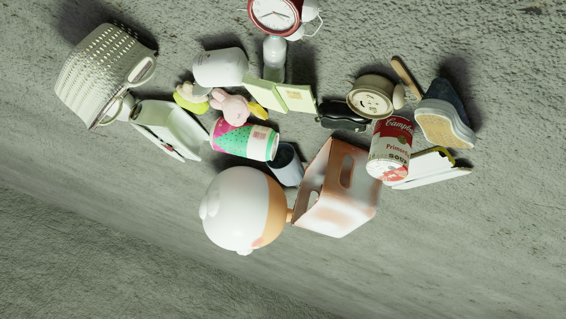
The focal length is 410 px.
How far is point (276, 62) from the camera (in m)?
0.76
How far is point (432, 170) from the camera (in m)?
0.98
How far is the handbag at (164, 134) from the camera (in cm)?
110.5
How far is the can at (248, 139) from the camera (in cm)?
104.3
